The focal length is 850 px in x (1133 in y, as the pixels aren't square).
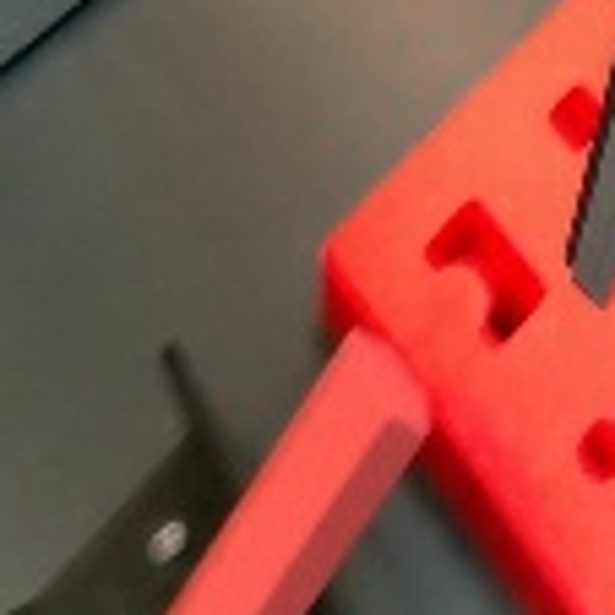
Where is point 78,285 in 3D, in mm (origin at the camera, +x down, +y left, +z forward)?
(-8, 99, 378)

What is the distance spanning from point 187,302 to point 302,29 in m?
0.120

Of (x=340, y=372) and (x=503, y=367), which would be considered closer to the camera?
(x=340, y=372)

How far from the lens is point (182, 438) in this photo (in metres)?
0.356

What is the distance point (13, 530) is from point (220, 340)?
9.8 cm

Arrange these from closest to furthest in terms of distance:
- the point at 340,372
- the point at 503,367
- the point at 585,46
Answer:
the point at 340,372 → the point at 503,367 → the point at 585,46

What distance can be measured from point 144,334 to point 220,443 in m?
0.091

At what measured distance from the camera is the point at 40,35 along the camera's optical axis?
411 mm

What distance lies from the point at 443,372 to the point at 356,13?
170mm

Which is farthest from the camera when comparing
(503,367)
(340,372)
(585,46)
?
(585,46)

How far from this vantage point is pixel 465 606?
0.335 m

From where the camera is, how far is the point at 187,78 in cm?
40.9

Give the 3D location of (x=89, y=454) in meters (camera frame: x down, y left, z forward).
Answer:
(0.044, 0.087, 0.356)

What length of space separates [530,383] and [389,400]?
0.090 metres

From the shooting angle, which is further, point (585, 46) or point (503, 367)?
point (585, 46)

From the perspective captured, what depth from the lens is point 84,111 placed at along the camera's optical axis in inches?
15.92

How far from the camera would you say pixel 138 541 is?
1.110ft

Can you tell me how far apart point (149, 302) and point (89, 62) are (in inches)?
4.02

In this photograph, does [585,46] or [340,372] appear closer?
[340,372]

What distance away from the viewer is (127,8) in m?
0.422

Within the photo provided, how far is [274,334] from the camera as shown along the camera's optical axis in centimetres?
37.0

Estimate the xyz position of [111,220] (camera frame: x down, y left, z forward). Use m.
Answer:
(-0.030, 0.087, 0.387)

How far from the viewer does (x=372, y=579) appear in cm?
33.9
